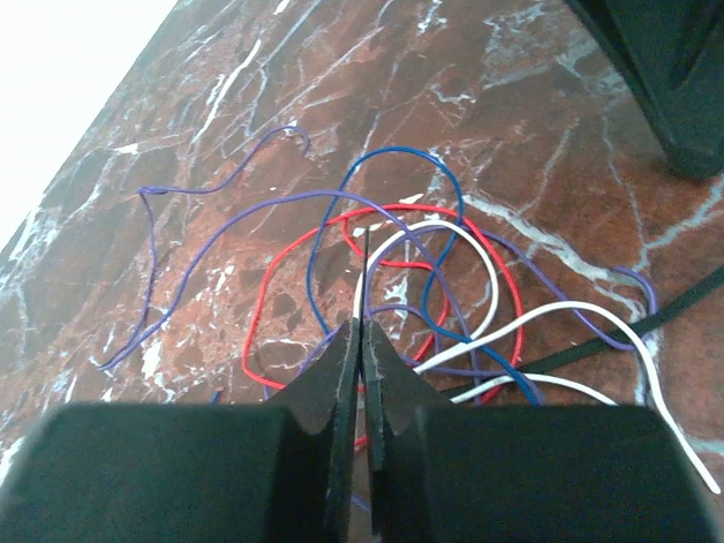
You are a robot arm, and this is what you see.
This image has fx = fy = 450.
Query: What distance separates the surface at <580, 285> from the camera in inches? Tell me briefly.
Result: Estimated at 6.2 inches.
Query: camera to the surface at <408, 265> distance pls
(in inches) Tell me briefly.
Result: Maybe 7.8 inches.
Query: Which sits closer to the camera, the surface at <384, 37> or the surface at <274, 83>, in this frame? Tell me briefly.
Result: The surface at <384, 37>, it seems.
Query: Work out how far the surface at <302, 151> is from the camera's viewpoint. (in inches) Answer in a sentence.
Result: I'd estimate 11.0 inches.
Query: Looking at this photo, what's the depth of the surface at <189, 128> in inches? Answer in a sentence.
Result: It's 15.2 inches away.
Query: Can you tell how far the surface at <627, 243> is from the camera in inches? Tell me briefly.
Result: Close to 6.1 inches.
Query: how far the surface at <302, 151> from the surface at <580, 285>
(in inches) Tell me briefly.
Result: Roughly 7.3 inches in a straight line.
